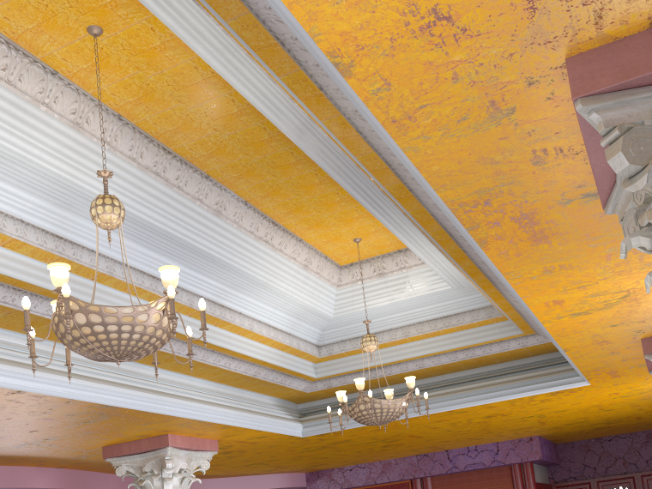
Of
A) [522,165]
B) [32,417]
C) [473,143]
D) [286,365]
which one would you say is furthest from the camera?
[286,365]

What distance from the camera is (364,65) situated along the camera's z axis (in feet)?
8.66

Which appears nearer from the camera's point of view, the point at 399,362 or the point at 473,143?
the point at 473,143

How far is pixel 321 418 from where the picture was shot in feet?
33.3

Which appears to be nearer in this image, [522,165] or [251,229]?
[522,165]

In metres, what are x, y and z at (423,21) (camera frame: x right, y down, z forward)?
(0.30, -0.66, 2.47)

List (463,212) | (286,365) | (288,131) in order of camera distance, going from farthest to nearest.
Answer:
(286,365) → (288,131) → (463,212)

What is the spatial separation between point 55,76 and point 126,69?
1.51 ft

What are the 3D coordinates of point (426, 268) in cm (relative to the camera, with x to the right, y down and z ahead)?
(116, 27, 866)

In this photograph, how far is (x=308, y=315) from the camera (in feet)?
29.4

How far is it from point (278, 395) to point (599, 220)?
6684mm

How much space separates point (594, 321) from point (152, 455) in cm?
564

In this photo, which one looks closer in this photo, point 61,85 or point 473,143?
point 473,143

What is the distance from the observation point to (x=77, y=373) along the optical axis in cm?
673

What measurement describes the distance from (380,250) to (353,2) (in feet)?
20.9

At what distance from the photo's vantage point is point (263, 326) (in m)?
8.48

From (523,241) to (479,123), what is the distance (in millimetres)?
1343

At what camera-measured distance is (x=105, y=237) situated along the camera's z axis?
20.6 ft

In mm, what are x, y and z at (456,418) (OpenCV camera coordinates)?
(1849, 2398, 10103)

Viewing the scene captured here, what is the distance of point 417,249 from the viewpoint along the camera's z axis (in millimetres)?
7425

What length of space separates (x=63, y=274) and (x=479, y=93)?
2.33m

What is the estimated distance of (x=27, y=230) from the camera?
18.6 feet

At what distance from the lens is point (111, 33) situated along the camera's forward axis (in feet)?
16.5
